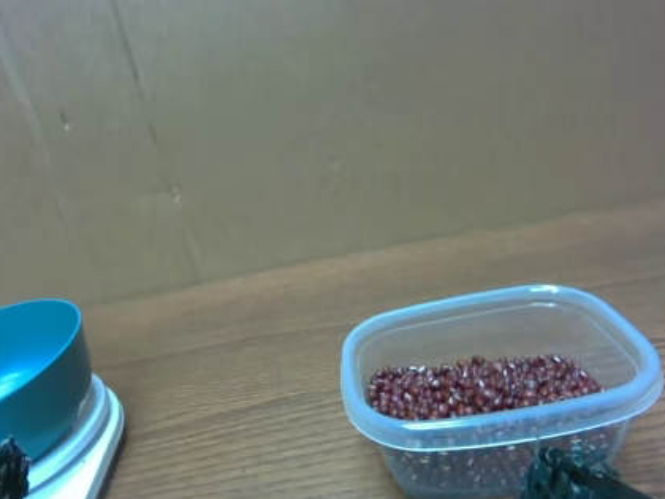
Side of the scale at (70, 469) with respect to the end effector: left or right?
left
After going 30 centimeters forward, am I still short of the scale at (70, 469)?
nope
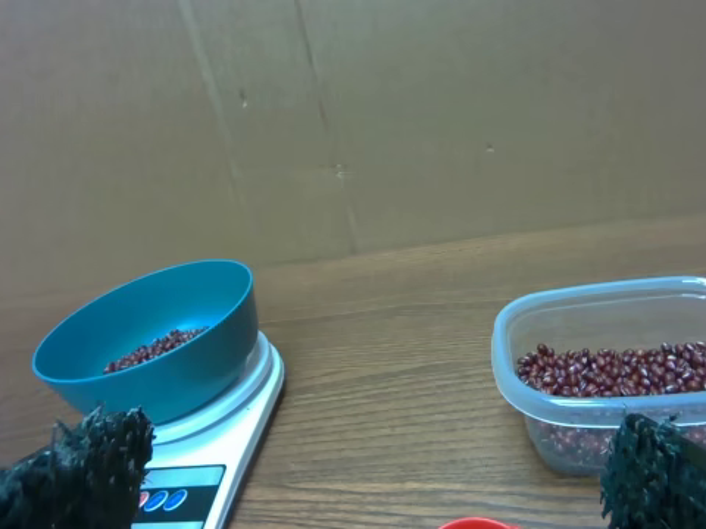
Side of the scale at (206, 443) with respect to the end effector: left or right?
left
After going 70 centimeters forward, am I still short of the bowl at (190, 296)?
nope
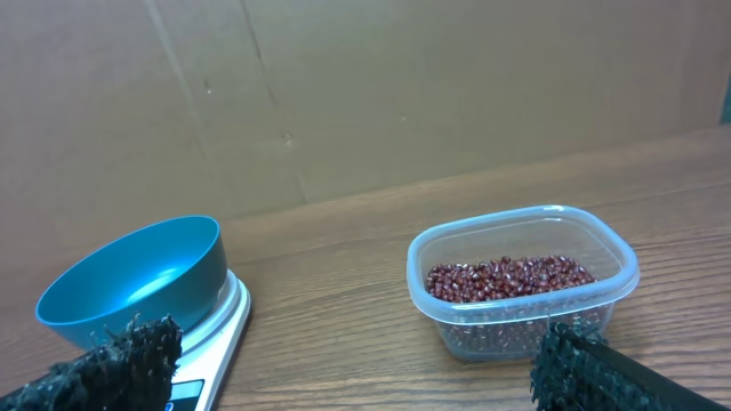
Side of the scale at (211, 338) with respect to the end effector: left or right?
left
After going 45 centimeters forward, am I still short of the scale at (211, 338)?
nope
